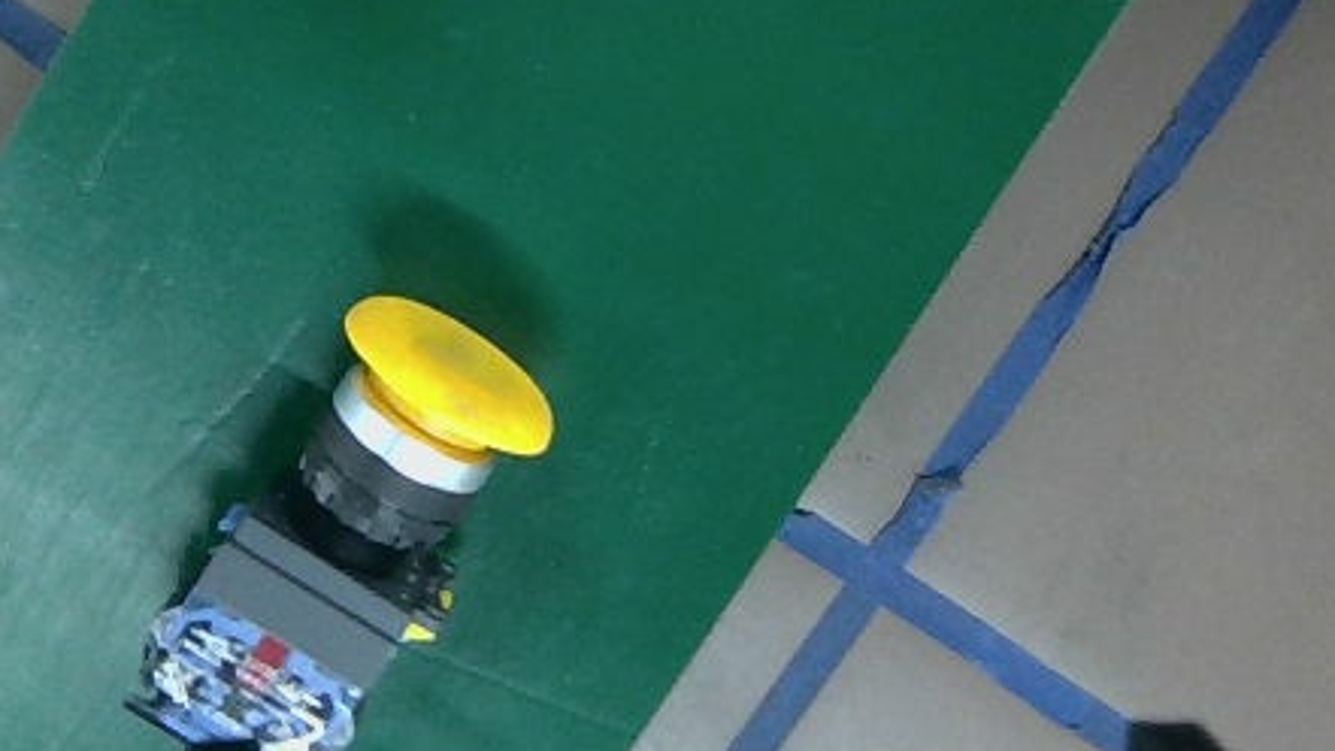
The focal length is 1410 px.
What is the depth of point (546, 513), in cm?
24.8
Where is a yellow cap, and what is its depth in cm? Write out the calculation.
Location: (464, 395)
Edges: (348, 312), (544, 449)
Size in the image = sqrt((544 - 348)**2 + (449 - 312)**2) = 239 px
Actual size ~ 4.1 cm
Depth = focal length * actual size / size in the image = 1410 * 4.1 / 239 = 24.2 cm
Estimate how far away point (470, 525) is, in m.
0.249
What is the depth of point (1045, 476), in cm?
32.6
